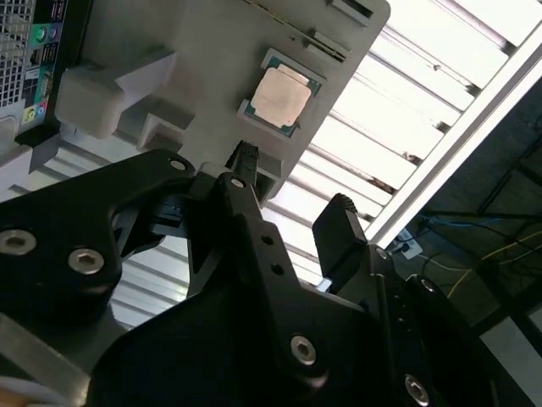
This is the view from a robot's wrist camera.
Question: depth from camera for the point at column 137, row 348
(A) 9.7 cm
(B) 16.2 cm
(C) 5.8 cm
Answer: C

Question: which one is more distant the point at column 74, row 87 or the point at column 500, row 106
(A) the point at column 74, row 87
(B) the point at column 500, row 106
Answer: B

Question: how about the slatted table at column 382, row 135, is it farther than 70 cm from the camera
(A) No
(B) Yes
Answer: A

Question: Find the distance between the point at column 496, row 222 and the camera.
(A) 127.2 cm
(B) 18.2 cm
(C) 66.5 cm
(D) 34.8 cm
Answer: A

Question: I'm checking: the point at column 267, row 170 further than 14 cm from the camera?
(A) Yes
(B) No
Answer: A

